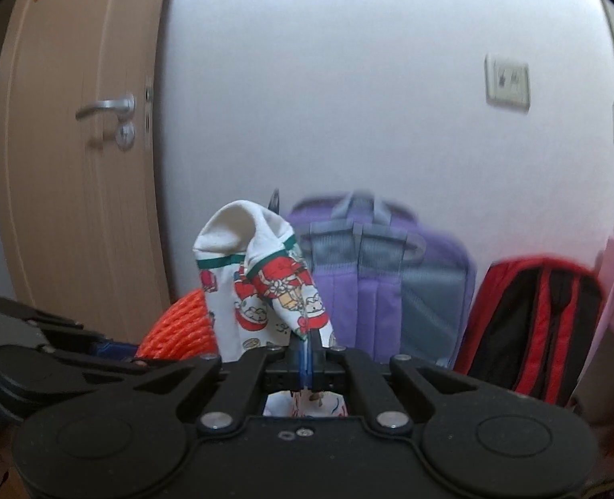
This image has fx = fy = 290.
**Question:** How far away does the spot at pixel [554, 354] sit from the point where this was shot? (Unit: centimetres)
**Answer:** 36.5 cm.

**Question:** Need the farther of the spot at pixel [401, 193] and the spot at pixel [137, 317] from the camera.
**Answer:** The spot at pixel [137, 317].

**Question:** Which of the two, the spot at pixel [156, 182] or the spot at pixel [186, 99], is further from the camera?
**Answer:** The spot at pixel [156, 182].

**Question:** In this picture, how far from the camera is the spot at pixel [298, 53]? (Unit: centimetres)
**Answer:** 48.0 cm.

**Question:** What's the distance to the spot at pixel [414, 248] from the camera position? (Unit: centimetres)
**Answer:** 32.1 cm.

